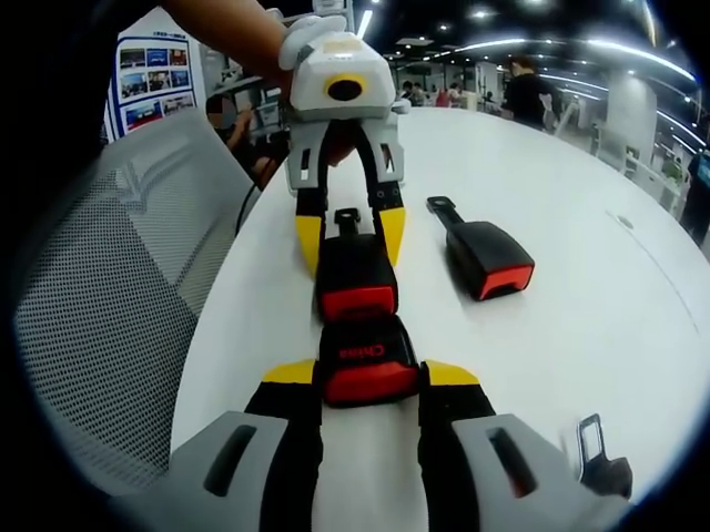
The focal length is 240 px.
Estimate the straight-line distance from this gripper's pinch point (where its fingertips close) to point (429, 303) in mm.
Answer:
67

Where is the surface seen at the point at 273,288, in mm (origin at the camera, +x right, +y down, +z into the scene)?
(-73, 21, 186)

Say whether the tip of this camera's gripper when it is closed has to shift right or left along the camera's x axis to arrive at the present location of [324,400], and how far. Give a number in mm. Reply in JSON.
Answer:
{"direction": "left", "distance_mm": 23}

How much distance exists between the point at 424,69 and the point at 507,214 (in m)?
6.250

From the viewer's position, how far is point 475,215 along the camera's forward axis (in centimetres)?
24.1

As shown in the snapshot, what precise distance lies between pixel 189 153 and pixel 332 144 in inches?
8.24

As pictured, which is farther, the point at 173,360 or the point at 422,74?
the point at 422,74

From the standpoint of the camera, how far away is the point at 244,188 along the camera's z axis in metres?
0.320

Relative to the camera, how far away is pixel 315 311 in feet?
0.542

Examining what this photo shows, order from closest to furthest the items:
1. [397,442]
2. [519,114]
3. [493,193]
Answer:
[397,442]
[493,193]
[519,114]

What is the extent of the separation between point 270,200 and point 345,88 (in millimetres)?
237

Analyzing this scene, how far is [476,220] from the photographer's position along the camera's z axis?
0.769 feet

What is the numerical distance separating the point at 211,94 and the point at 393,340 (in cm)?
244.0

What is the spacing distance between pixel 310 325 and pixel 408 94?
5160mm

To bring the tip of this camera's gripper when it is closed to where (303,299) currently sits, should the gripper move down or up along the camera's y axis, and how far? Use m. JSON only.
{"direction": "up", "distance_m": 0.034}

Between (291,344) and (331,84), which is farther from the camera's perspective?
(291,344)

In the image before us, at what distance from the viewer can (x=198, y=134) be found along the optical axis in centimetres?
23.8

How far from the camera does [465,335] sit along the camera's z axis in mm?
139

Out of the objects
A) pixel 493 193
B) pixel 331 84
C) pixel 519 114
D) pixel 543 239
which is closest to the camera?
pixel 331 84

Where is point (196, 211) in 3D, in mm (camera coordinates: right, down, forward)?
(-201, -64, 231)

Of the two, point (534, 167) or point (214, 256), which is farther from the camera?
point (534, 167)

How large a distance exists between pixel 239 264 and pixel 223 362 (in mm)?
110

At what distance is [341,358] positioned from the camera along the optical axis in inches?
4.32

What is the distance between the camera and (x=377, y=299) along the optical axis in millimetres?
135

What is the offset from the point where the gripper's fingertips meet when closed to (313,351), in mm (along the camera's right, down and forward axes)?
(-35, -5, 15)

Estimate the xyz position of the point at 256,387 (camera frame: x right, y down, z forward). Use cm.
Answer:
(-6.5, 7.7, 12.2)

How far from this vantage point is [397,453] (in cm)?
8.9
